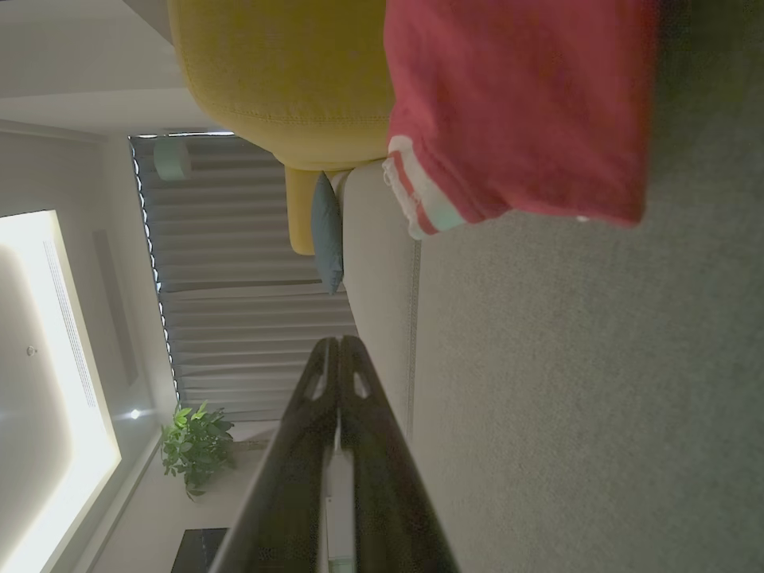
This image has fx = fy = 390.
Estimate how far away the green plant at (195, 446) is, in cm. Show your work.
Real size ≈ 76.5 cm
Edges: (165, 472), (227, 421)
Size in pixels = √((227 − 165)² + (472 − 421)²) = 80 px
Depth = focal length × real size ÷ size in pixels = 390 × 76.5 ÷ 80 = 372.9 cm
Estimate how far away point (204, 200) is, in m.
3.70
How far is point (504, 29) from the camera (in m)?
0.11
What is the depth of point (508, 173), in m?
0.11
